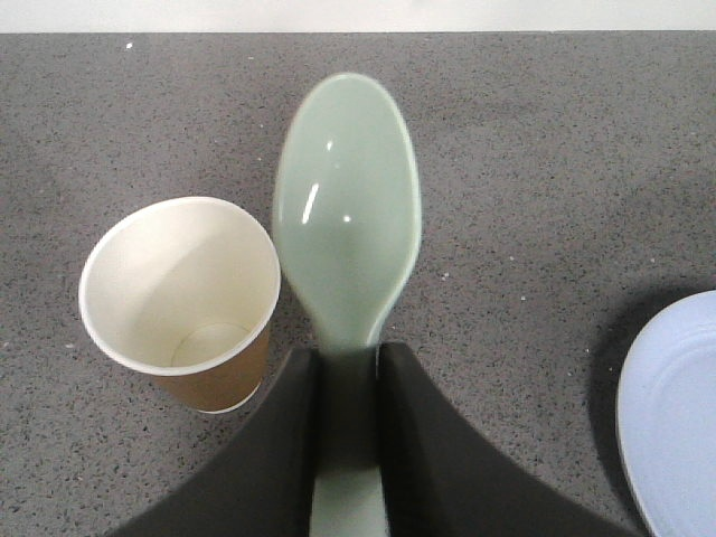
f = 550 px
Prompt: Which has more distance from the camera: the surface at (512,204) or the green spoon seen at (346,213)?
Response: The surface at (512,204).

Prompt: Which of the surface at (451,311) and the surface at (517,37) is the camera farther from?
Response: The surface at (517,37).

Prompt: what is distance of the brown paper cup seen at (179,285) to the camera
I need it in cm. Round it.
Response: About 29 cm.

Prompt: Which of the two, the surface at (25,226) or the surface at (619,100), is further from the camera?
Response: The surface at (619,100).

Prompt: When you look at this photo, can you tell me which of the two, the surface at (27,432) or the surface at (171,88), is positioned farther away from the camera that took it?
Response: The surface at (171,88).

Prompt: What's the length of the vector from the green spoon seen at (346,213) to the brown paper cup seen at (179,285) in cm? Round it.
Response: About 19 cm.

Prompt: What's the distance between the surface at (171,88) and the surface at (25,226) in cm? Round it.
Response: About 16 cm.

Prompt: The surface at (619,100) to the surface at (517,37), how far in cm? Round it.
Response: About 11 cm.

